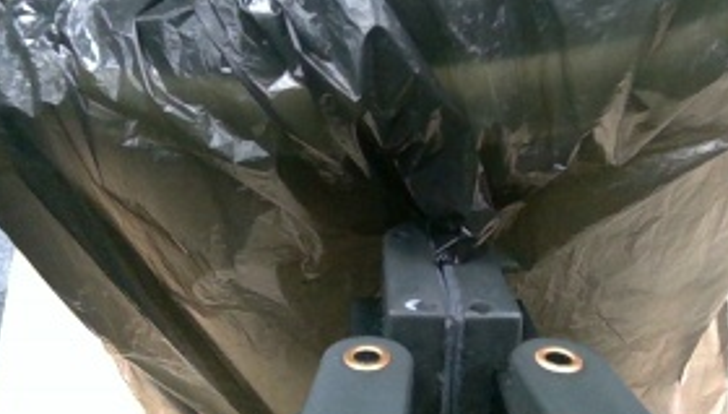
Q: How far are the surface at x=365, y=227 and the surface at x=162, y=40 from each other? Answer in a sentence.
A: The distance separating the surface at x=365, y=227 and the surface at x=162, y=40 is roughly 4.4 cm.
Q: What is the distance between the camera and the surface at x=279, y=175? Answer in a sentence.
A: Measured from the camera, the surface at x=279, y=175 is 8.9 cm away.
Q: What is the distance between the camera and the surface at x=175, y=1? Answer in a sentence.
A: In this image, the depth of the surface at x=175, y=1 is roughly 8.9 cm.
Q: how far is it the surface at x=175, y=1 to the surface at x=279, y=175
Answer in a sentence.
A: The surface at x=175, y=1 and the surface at x=279, y=175 sit about 3.2 cm from each other.
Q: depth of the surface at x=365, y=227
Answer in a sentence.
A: The camera is separated from the surface at x=365, y=227 by 10.0 cm.
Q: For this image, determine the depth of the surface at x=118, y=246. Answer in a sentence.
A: The depth of the surface at x=118, y=246 is 10.5 cm.
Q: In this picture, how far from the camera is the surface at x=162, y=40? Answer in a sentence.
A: From the viewpoint of this photo, the surface at x=162, y=40 is 8.7 cm away.
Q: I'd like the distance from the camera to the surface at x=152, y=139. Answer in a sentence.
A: The scene depth at the surface at x=152, y=139 is 8.9 cm.
